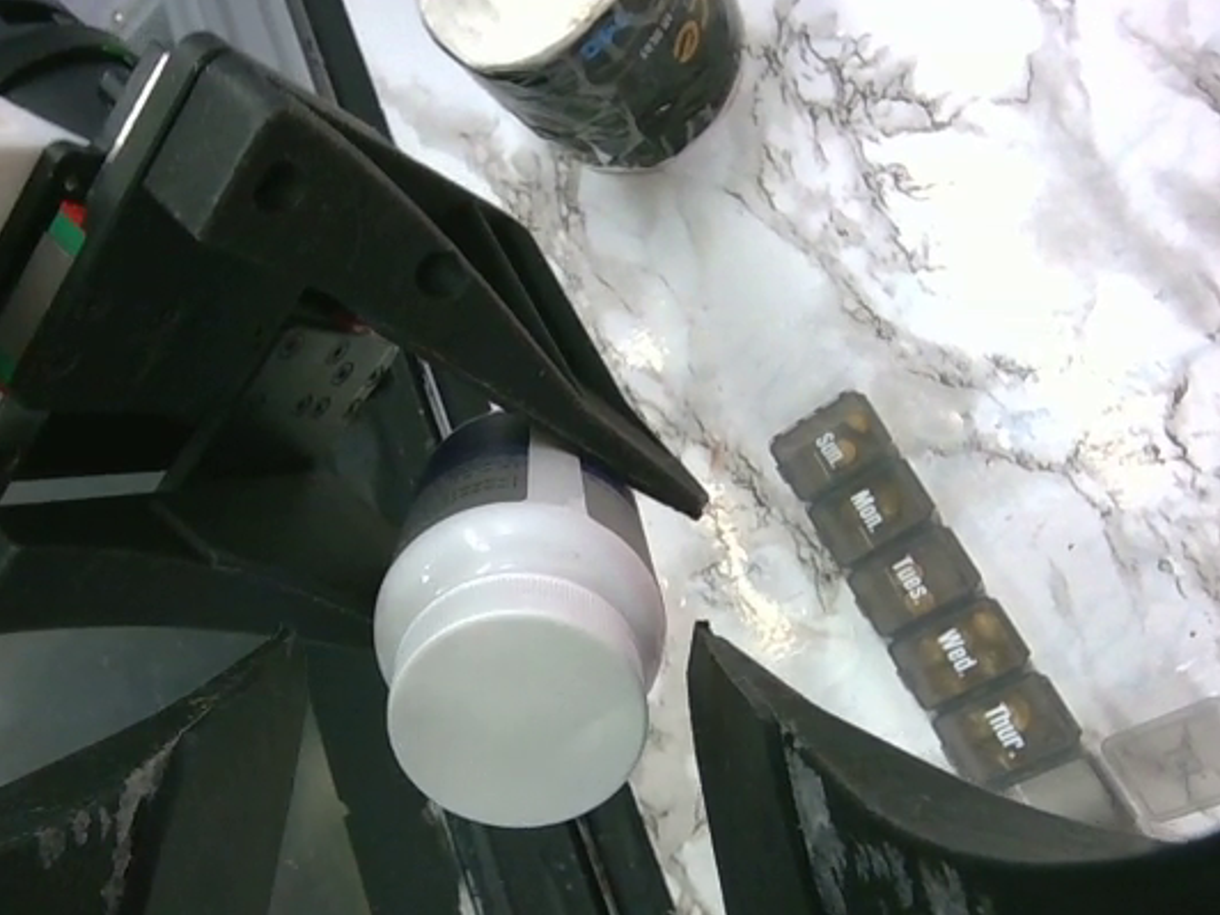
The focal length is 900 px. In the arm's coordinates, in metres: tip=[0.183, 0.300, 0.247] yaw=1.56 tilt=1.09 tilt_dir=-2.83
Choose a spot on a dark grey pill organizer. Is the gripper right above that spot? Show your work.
Dark grey pill organizer: at (918, 599)
Where the gripper would land: (496, 653)
Error right in the image ≈ 0.037 m
Error up in the image ≈ 0.016 m
Image right, in the arm's axes = (cos(yaw), sin(yaw)) = (cos(1.56), sin(1.56)) = (0.011, 1.000)
Image up, in the arm's axes = (-sin(yaw), cos(yaw)) = (-1.000, 0.011)
Move = error right × image right + error up × image up = 0.037 × (0.011, 1.000) + 0.016 × (-1.000, 0.011) = (-0.016, 0.037) m
Goal = tip + move = (0.183, 0.300) + (-0.016, 0.037) = (0.167, 0.337) m
Length of the move = √((-0.016)² + 0.037²) = 0.040 m
Lined up (within 0.02 m)? 0.040 ≥ 0.02, so no
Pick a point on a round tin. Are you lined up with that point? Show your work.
Round tin: at (597, 60)
Where the gripper would land: (496, 653)
Error right in the image ≈ -0.050 m, ignoring height (the point only appears right of the landing spot because of the viewpoint)
Error up in the image ≈ 0.211 m
Image right, in the arm's axes = (cos(yaw), sin(yaw)) = (cos(1.56), sin(1.56)) = (0.011, 1.000)
Image up, in the arm's axes = (-sin(yaw), cos(yaw)) = (-1.000, 0.011)
Move = error right × image right + error up × image up = -0.050 × (0.011, 1.000) + 0.211 × (-1.000, 0.011) = (-0.212, -0.048) m
Goal = tip + move = (0.183, 0.300) + (-0.212, -0.048) = (-0.029, 0.252) m
Length of the move = √((-0.212)² + (-0.048)²) = 0.217 m
Lined up (within 0.02 m)? 0.217 ≥ 0.02, so no
